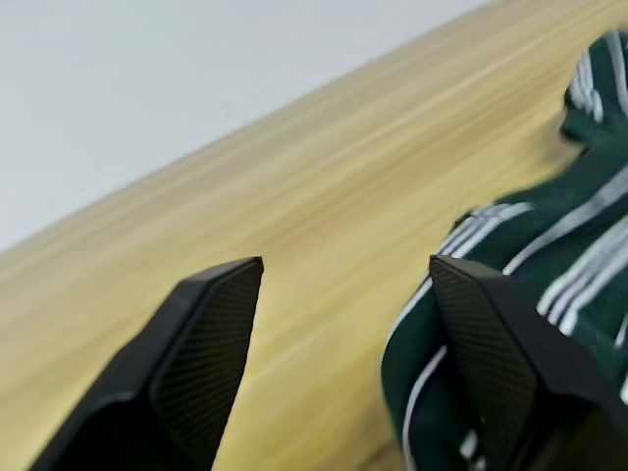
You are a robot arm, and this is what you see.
Question: The spot at pixel (48, 434): more than 10 centimetres from the lens or not? Write 1 for yes and 0 for no.
Answer: 1

Question: I'd like to know which is nearer the camera: the spot at pixel (405, 140) or the spot at pixel (337, 246). Answer in a sentence.
Answer: It's the spot at pixel (337, 246).

Question: How far into the scene is the spot at pixel (350, 179), counting from the camera? Tell me briefly.
Answer: About 27.1 centimetres from the camera.

Question: Verify: the spot at pixel (460, 268) has smaller depth from the camera than the spot at pixel (444, 108). Write 1 for yes and 0 for no.
Answer: 1

Question: More than 5 centimetres between the camera and the spot at pixel (221, 411)? Write 1 for yes and 0 for no.
Answer: 1

Question: The spot at pixel (460, 268) to the spot at pixel (350, 179), how far? Tell me briefly.
Answer: About 20.5 centimetres, straight-line.

Question: In the actual world, the spot at pixel (337, 246) is how far from the spot at pixel (48, 434)? Tell me briefly.
Answer: Looks like 21.2 centimetres.

